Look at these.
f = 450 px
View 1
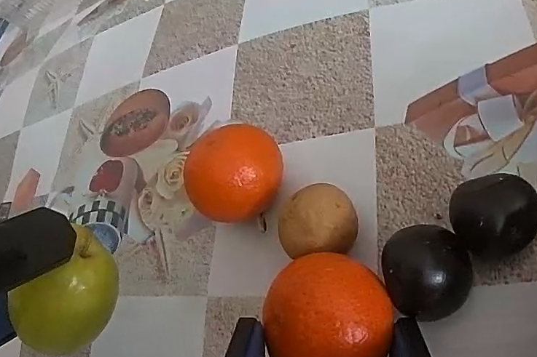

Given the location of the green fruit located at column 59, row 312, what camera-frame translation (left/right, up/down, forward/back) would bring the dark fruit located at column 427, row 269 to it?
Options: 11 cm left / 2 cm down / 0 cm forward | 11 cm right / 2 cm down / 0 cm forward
11 cm left / 2 cm down / 0 cm forward
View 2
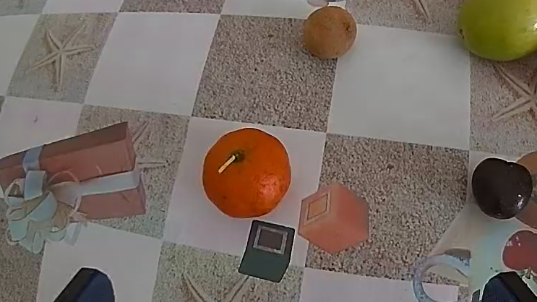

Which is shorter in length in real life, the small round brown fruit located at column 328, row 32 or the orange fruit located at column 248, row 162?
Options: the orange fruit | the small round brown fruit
the small round brown fruit
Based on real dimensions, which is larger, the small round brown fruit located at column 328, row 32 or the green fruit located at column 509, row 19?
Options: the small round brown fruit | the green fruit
the green fruit
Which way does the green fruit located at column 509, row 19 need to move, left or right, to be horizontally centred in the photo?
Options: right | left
left
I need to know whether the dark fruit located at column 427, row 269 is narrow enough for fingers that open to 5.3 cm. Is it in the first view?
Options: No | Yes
Yes
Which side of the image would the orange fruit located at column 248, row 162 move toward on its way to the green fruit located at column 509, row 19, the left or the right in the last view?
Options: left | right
right
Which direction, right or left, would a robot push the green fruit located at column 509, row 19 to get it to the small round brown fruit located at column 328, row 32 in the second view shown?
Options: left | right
left
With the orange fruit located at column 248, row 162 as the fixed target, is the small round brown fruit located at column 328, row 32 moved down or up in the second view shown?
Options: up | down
down
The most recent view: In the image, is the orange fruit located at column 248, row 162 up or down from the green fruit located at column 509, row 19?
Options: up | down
down
